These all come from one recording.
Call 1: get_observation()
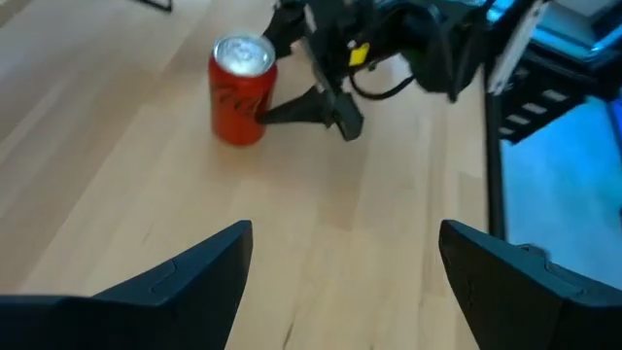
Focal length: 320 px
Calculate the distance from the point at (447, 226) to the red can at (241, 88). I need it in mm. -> about 233 mm
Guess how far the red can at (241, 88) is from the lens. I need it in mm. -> about 283 mm
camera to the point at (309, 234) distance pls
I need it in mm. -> about 355 mm
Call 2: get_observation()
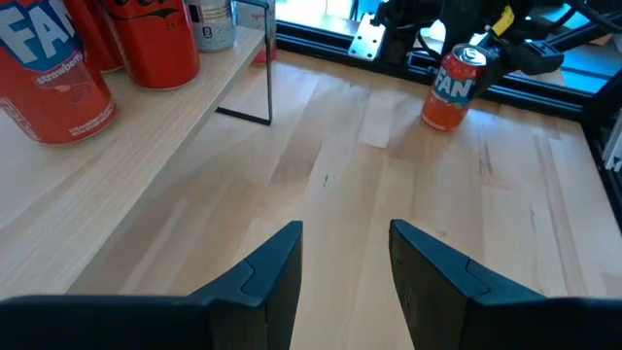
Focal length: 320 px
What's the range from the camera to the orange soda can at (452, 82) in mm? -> about 434 mm
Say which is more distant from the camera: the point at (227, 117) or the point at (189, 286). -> the point at (227, 117)
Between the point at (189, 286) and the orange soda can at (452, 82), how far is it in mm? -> about 419 mm
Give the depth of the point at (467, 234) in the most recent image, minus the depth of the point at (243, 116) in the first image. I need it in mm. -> 72 mm
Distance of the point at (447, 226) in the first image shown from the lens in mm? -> about 100 mm
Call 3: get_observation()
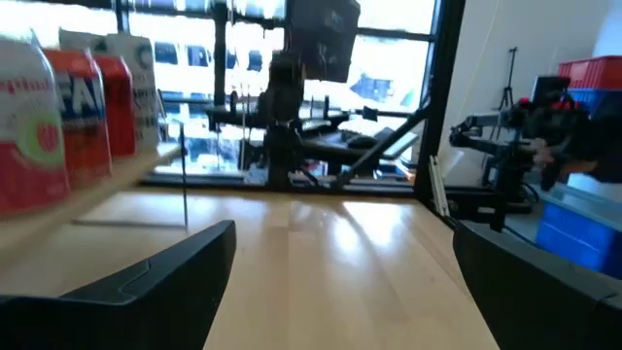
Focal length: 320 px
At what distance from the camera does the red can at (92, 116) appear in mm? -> about 281 mm
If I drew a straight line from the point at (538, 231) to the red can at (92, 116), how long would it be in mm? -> about 3013 mm
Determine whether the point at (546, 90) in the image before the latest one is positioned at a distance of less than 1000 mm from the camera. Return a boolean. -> true
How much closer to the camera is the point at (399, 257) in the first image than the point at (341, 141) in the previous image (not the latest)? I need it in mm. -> 99 mm
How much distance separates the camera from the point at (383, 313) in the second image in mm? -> about 326 mm
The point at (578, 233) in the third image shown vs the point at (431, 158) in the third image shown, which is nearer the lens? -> the point at (431, 158) in the third image shown
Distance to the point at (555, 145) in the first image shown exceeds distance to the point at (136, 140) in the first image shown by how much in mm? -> about 1412 mm
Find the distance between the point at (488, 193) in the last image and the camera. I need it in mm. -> about 805 mm
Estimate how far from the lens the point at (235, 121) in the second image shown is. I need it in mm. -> about 477 mm
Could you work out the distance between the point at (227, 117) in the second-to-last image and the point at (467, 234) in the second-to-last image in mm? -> about 374 mm
